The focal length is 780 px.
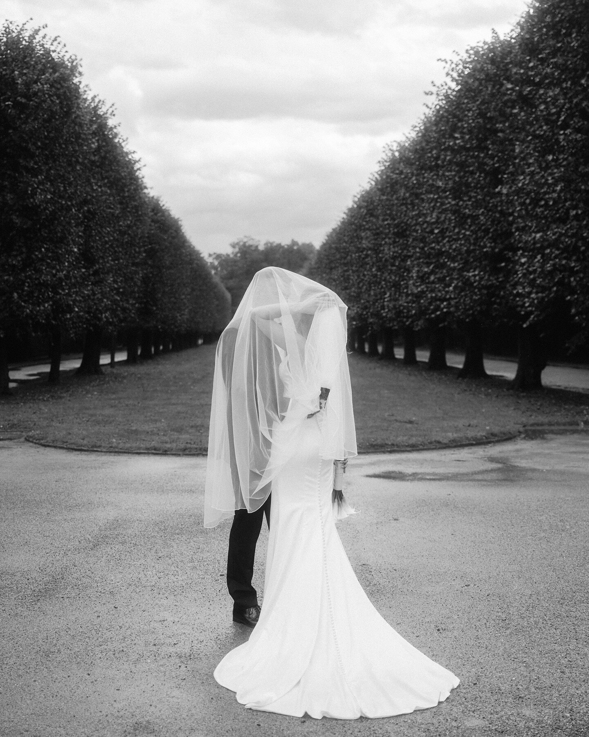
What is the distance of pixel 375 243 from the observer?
40.4 metres

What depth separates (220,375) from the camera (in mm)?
4914

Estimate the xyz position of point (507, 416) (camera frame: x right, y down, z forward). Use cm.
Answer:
(472, 106, 1717)

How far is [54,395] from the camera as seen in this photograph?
2216 centimetres

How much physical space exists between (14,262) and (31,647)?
18.2 m

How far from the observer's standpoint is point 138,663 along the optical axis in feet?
14.2

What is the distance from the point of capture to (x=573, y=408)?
18906 mm

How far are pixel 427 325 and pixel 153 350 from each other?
3313cm

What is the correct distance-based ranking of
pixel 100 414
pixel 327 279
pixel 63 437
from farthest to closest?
pixel 327 279 → pixel 100 414 → pixel 63 437

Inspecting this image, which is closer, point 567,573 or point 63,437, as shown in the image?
point 567,573

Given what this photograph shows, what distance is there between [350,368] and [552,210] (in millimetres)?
22628

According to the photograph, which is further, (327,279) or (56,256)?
(327,279)

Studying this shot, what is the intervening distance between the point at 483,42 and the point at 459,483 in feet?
63.8

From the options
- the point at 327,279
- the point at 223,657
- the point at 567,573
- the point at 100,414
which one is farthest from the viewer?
the point at 327,279

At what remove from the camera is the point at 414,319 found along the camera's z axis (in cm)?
3553

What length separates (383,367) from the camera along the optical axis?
133ft

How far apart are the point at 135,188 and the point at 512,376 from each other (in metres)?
18.5

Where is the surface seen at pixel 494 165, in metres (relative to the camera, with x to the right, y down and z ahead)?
(5.80, -5.90, 22.52)

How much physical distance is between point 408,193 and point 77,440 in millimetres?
21890

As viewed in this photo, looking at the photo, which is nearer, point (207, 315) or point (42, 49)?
point (42, 49)

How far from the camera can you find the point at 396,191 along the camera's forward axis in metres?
35.9

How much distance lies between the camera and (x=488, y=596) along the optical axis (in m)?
5.48

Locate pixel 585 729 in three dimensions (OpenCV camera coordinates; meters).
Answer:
(1.33, 1.65, 3.55)
